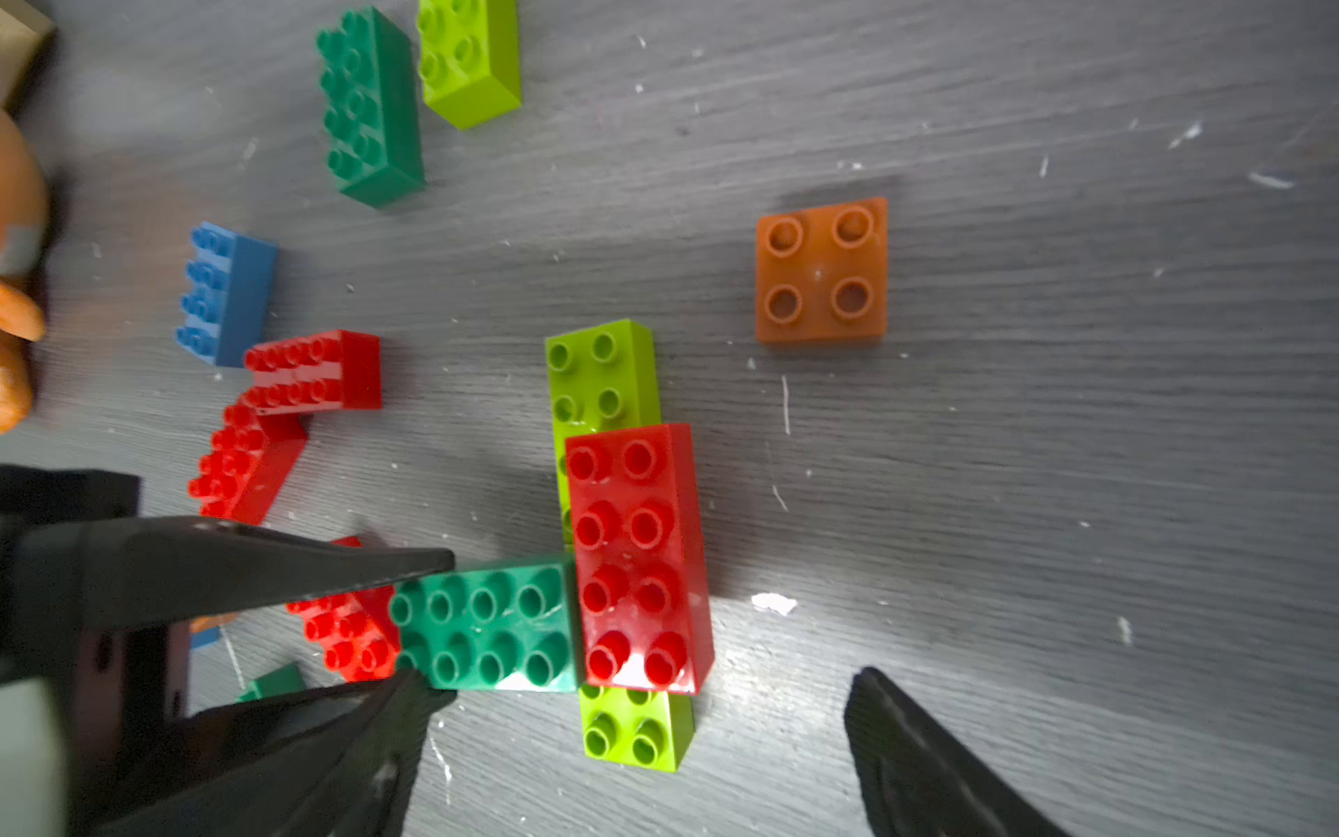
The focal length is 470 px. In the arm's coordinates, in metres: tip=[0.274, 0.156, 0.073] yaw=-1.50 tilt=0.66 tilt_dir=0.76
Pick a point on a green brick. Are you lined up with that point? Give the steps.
Green brick: at (490, 626)
Spot straight below the gripper: (690, 643)
Error right in the picture: about -0.059 m
Error up in the picture: about -0.005 m, ignoring height (the point only appears above the landing spot because of the viewpoint)
Picture right, in the arm's axes = (cos(yaw), sin(yaw)) = (cos(-1.50), sin(-1.50)) = (0.071, -0.997)
Picture up, in the arm's axes = (-sin(yaw), cos(yaw)) = (0.997, 0.071)
Move = error right * picture right + error up * picture up = -0.059 * (0.071, -0.997) + (-0.005) * (0.997, 0.071) = (-0.009, 0.058) m
Target = tip + move = (0.274, 0.156) + (-0.009, 0.058) = (0.265, 0.214) m
Distance to move = sqrt((-0.009)^2 + 0.058^2) = 0.059 m
Lined up (within 0.02 m)? 0.059 >= 0.02, so no
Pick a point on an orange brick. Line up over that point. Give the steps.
Orange brick: at (820, 248)
Spot straight below the gripper: (690, 643)
Error right in the picture: about 0.029 m
Error up in the picture: about 0.093 m
Picture right, in the arm's axes = (cos(yaw), sin(yaw)) = (cos(-1.50), sin(-1.50)) = (0.071, -0.997)
Picture up, in the arm's axes = (-sin(yaw), cos(yaw)) = (0.997, 0.071)
Move = error right * picture right + error up * picture up = 0.029 * (0.071, -0.997) + 0.093 * (0.997, 0.071) = (0.095, -0.022) m
Target = tip + move = (0.274, 0.156) + (0.095, -0.022) = (0.369, 0.134) m
Distance to move = sqrt(0.095^2 + (-0.022)^2) = 0.098 m
Lined up before moving (within 0.02 m)? 0.098 >= 0.02, so no
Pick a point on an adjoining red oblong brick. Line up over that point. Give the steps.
Adjoining red oblong brick: at (634, 478)
Spot straight below the gripper: (690, 643)
Error right in the picture: about -0.014 m
Error up in the picture: about 0.037 m
Picture right, in the arm's axes = (cos(yaw), sin(yaw)) = (cos(-1.50), sin(-1.50)) = (0.071, -0.997)
Picture up, in the arm's axes = (-sin(yaw), cos(yaw)) = (0.997, 0.071)
Move = error right * picture right + error up * picture up = -0.014 * (0.071, -0.997) + 0.037 * (0.997, 0.071) = (0.036, 0.017) m
Target = tip + move = (0.274, 0.156) + (0.036, 0.017) = (0.310, 0.173) m
Distance to move = sqrt(0.036^2 + 0.017^2) = 0.040 m
Lined up before moving (within 0.02 m)? 0.040 >= 0.02, so no
